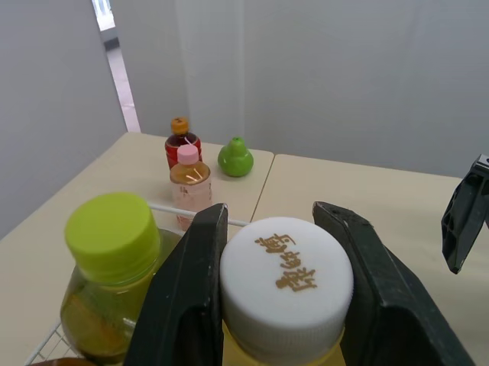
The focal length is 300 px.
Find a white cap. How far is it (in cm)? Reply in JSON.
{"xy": [287, 274], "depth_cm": 6.8}
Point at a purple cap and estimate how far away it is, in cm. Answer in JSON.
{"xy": [187, 152], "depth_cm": 43.1}
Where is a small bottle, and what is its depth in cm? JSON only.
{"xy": [191, 174], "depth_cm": 43.2}
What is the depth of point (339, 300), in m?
0.063
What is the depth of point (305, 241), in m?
0.076
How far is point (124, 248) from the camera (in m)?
0.093
